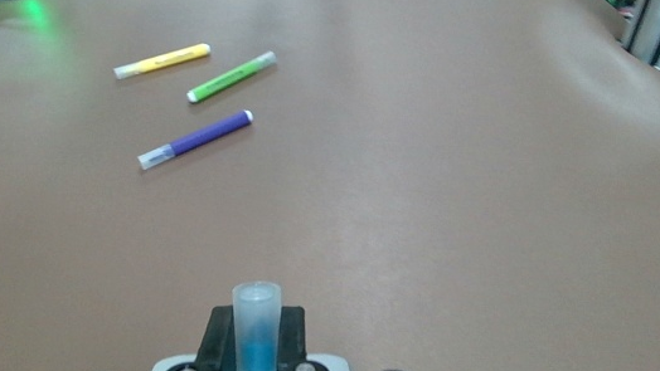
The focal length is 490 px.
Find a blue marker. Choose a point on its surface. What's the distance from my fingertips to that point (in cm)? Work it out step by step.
Where the fingertips would meet: pixel (258, 333), depth ~ 16.4 cm
Blue marker: pixel (243, 117), depth ~ 54.1 cm
Forward = object depth - fingertip depth = 54.1 - 16.4 = 37.7 cm
Right of the fingertips ~ -4.1 cm
Down from the fingertips ~ -10.3 cm
Distance = sqrt(forward**2 + right**2 + down**2) = sqrt(37.7**2 + (-4.1)**2 + (-10.3)**2) = 39.3 cm
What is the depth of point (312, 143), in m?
0.510
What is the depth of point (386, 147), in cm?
49.4
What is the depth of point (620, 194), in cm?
41.3
